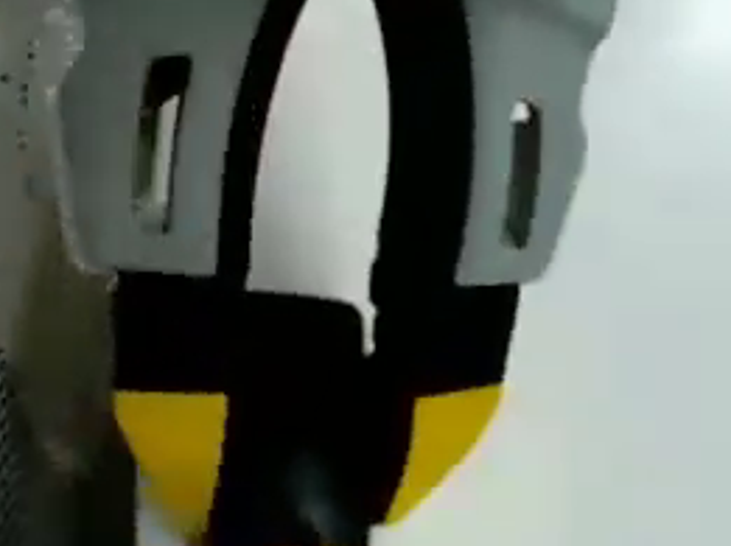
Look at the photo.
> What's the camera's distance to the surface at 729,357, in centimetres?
21.6
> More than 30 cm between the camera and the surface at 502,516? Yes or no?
No
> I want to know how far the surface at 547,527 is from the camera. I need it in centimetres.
16.0
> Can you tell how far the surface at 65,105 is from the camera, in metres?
0.066
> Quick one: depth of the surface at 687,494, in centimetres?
18.3
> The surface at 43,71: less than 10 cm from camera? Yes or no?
No
